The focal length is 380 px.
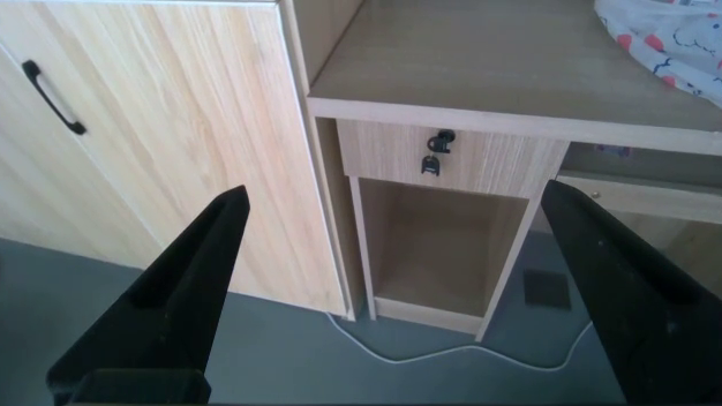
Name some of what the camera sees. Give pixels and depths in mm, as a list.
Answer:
- cabinet door (140, 135): 576 mm

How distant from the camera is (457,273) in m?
0.887

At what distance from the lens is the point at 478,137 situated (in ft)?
1.493

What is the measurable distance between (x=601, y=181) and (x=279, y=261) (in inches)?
22.23

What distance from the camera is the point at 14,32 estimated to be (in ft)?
1.605

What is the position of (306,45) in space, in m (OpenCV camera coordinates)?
(-0.063, -0.181, 0.439)

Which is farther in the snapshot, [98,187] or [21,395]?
[21,395]

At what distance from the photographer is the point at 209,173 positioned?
603 millimetres

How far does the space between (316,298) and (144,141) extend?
470 millimetres

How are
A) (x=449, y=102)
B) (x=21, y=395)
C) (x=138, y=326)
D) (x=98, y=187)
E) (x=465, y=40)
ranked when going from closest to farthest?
(x=138, y=326), (x=449, y=102), (x=465, y=40), (x=98, y=187), (x=21, y=395)

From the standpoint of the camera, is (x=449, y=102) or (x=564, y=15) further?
(x=564, y=15)

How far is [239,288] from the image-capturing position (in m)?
0.906

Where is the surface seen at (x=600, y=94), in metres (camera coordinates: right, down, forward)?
(0.267, -0.121, 0.426)

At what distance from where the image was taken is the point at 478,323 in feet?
2.774

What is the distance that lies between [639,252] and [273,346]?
3.058ft

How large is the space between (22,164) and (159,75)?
18.59 inches

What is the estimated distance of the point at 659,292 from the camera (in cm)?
8.4

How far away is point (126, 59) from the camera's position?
18.64 inches
